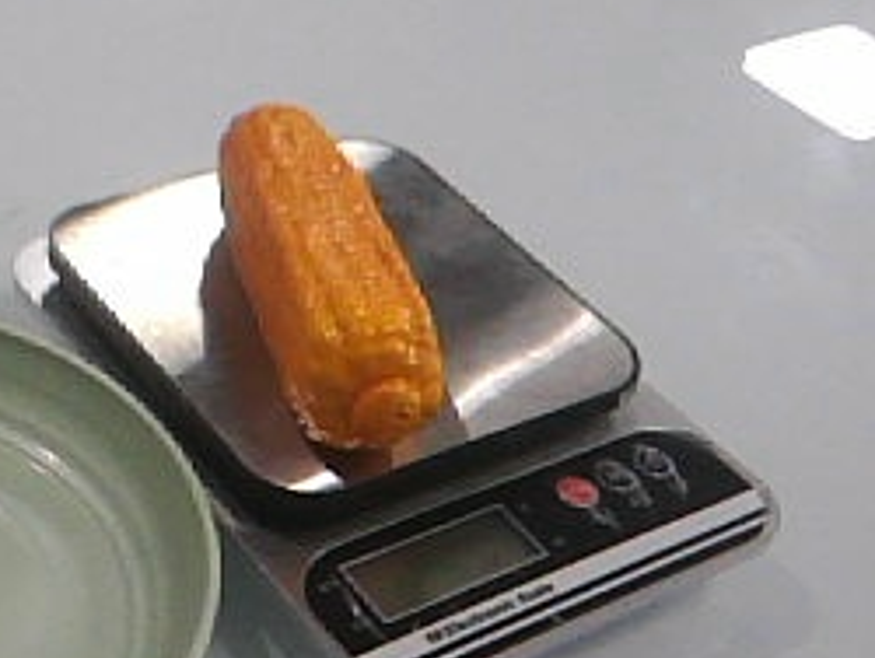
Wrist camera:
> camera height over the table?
The camera is at 33.2 cm.
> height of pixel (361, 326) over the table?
Its height is 7.7 cm.
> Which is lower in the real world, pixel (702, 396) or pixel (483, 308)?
Pixel (702, 396) is lower.
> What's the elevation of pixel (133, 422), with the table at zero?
It's 3.1 cm up.
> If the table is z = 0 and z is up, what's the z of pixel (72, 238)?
It's 3.9 cm up.
